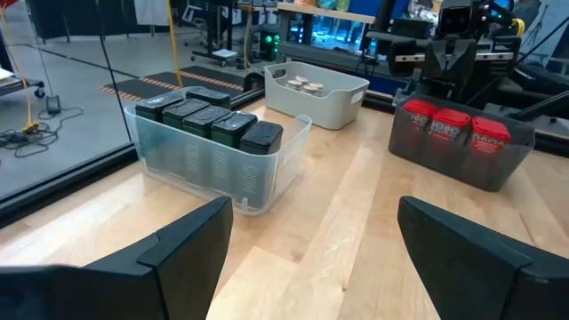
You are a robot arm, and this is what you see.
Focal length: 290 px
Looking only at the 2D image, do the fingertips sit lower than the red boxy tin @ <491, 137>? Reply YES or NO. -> YES.
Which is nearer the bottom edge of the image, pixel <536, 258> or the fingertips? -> Pixel <536, 258>.
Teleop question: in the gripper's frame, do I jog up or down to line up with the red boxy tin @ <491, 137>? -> Down.
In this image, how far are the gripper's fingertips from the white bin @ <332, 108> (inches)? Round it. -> About 17 inches.
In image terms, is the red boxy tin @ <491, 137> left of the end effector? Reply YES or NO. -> NO.
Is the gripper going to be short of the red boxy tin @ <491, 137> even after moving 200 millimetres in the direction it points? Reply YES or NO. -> YES.
